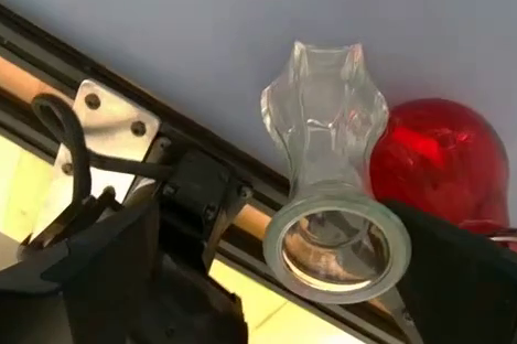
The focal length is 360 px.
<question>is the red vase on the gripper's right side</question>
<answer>Yes.</answer>
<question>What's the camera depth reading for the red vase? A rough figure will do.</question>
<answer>16 centimetres.</answer>
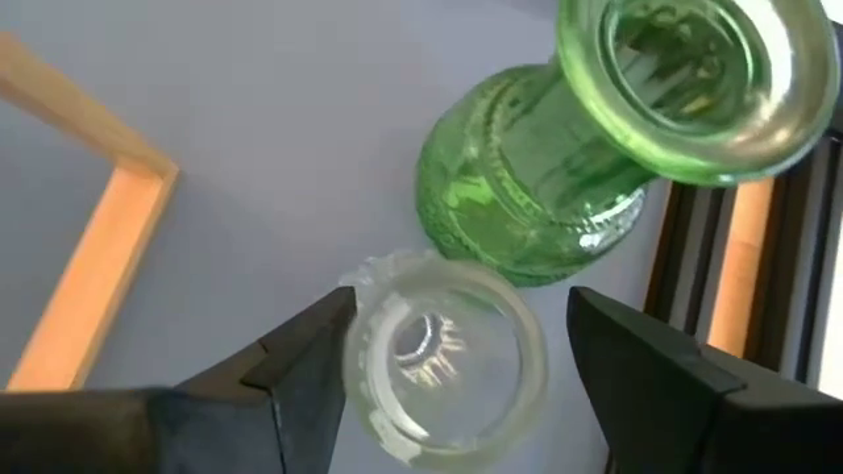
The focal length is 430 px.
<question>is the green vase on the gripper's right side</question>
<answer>Yes.</answer>
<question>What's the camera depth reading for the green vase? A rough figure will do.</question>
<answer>9 centimetres.</answer>
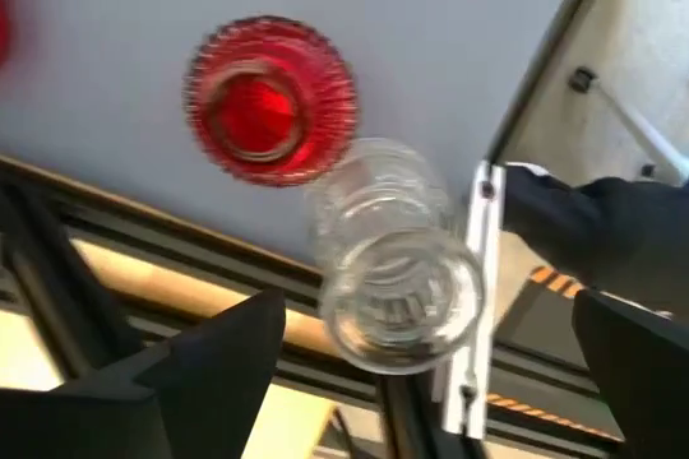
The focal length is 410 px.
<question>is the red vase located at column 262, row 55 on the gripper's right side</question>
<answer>No.</answer>
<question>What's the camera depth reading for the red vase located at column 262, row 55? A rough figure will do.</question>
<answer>12 centimetres.</answer>
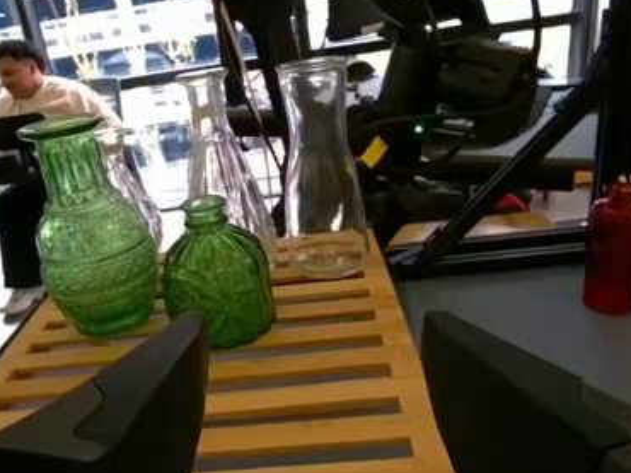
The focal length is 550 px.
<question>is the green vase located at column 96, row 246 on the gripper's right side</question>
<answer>No.</answer>
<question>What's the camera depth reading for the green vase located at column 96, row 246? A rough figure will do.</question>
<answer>33 centimetres.</answer>
